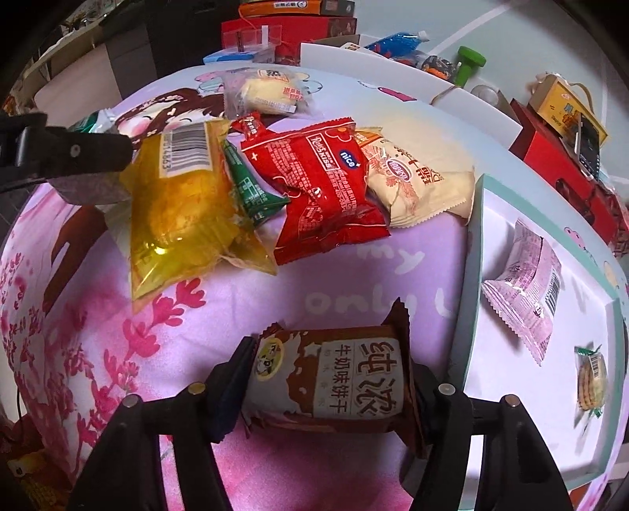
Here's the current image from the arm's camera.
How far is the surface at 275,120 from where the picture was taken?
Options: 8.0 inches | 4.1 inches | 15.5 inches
8.0 inches
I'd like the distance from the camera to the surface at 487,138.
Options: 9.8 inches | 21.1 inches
9.8 inches
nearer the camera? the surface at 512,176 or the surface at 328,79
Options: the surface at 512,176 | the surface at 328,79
the surface at 512,176
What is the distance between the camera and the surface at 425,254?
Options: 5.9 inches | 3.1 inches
5.9 inches
